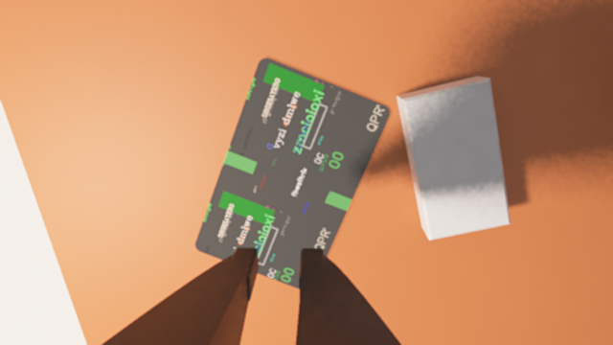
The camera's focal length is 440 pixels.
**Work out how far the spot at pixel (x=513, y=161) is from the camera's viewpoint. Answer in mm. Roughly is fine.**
172 mm

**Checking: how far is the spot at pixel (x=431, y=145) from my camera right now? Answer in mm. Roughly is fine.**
156 mm

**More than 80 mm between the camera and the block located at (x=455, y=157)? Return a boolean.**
True

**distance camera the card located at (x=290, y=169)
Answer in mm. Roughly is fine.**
176 mm

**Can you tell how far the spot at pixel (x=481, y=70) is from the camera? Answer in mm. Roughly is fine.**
164 mm

